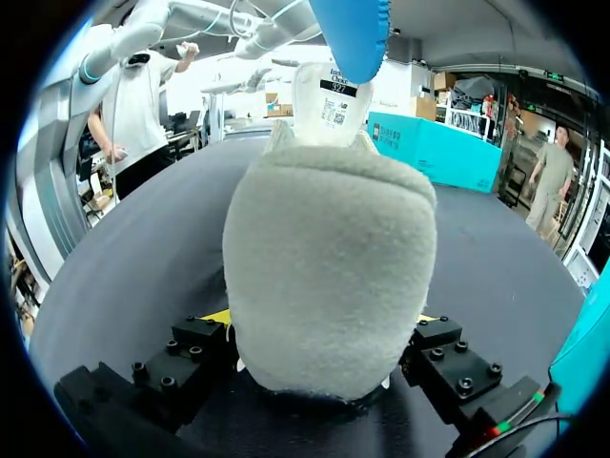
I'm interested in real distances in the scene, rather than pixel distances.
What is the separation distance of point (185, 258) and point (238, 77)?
1931 millimetres

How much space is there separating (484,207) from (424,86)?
16.678ft

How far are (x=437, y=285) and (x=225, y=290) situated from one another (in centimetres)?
18.5

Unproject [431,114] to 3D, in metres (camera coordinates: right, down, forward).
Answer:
(1.537, -1.633, 2.050)

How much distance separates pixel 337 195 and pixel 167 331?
15.4 cm

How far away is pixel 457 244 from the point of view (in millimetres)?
210

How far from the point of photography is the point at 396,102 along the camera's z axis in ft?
11.180

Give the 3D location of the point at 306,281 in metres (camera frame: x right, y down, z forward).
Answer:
(-0.003, 0.013, 0.053)

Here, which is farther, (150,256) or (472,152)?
(472,152)

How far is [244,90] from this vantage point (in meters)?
1.369

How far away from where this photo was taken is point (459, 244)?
0.211 metres

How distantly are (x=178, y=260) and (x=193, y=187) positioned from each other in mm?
217

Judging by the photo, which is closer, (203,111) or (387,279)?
(387,279)

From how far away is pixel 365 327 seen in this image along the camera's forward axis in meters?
0.054

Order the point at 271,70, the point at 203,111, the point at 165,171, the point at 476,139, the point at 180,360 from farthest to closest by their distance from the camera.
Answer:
the point at 203,111, the point at 271,70, the point at 165,171, the point at 476,139, the point at 180,360

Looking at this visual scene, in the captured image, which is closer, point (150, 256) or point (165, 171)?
point (150, 256)

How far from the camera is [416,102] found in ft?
6.490

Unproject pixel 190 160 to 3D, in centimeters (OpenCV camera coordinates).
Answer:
(-40.8, -23.6, 51.1)

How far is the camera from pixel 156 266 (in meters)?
0.155

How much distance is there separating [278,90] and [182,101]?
1.900 m

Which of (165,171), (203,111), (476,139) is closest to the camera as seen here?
(476,139)

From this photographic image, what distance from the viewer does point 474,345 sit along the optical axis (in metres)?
0.103

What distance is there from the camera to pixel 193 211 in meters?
0.246
